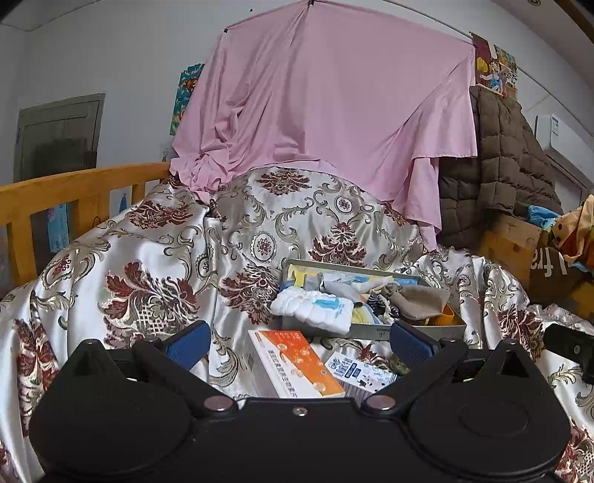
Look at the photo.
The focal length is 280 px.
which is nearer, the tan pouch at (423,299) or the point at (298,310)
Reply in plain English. the point at (298,310)
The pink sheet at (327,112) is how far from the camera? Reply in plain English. About 1.057 meters.
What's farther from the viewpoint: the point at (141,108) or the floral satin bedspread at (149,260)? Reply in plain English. The point at (141,108) is more distant.
